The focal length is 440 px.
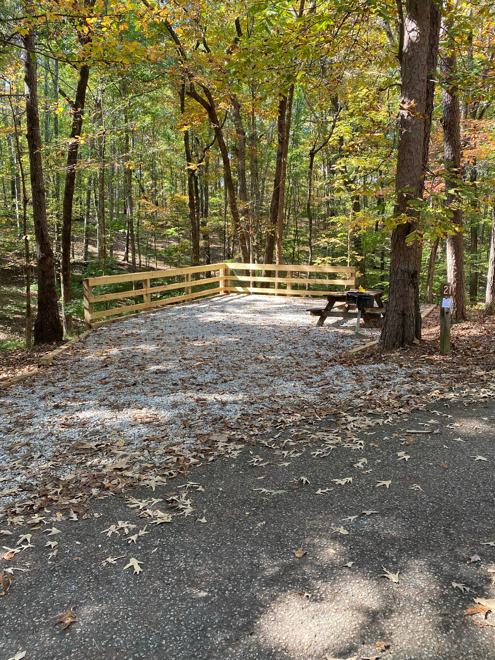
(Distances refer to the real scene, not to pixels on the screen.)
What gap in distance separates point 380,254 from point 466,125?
492 inches

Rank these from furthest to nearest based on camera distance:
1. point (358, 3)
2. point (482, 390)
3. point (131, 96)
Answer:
1. point (131, 96)
2. point (358, 3)
3. point (482, 390)

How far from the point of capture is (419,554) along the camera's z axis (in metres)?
2.53

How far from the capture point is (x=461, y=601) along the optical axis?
218cm

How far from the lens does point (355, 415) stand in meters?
4.62

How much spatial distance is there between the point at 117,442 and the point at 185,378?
6.35ft

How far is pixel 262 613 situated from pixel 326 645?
1.20ft

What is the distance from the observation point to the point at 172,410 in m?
5.11

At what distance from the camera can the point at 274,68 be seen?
21.7ft

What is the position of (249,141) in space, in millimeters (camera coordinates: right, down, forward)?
(110, -8890, 20728)

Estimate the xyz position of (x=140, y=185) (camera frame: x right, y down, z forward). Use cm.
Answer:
(-605, -813, 2479)

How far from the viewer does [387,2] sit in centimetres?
672

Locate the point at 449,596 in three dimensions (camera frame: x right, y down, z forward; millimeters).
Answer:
(1022, 1353, 2223)

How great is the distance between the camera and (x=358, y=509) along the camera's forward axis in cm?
304

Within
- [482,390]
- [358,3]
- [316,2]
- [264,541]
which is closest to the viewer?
[264,541]

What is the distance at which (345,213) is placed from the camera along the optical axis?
26.8m

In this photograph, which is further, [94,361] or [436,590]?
[94,361]

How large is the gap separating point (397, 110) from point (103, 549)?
1419 cm

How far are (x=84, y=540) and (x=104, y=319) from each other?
798cm

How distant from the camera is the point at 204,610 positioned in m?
2.28

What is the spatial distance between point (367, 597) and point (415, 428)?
7.25 ft

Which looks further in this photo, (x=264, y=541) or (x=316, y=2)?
(x=316, y=2)

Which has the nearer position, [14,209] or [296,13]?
[296,13]
